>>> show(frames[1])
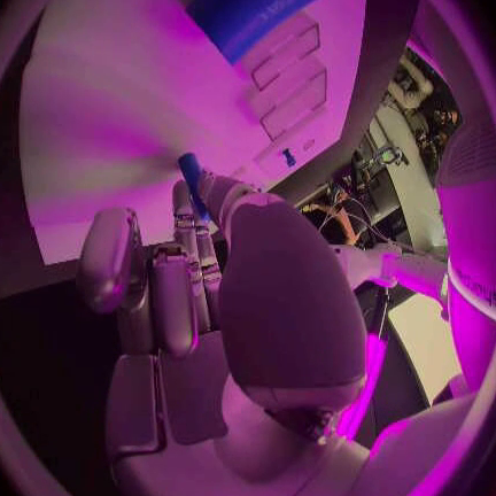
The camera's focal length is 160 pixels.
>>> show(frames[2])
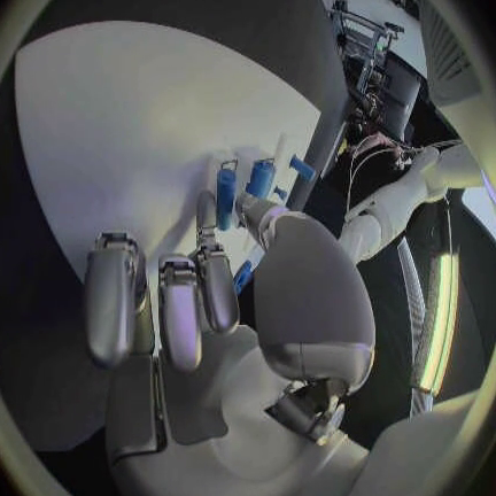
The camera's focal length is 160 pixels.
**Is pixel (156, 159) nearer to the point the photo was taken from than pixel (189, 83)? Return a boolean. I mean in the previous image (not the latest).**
false

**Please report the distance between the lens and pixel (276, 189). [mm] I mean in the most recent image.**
241mm or so.

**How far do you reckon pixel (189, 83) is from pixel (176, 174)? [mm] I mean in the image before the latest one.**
Somewhere around 81mm.

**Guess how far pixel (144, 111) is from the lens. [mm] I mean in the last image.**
I'd estimate 57mm.

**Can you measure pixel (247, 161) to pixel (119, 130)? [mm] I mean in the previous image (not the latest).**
154mm

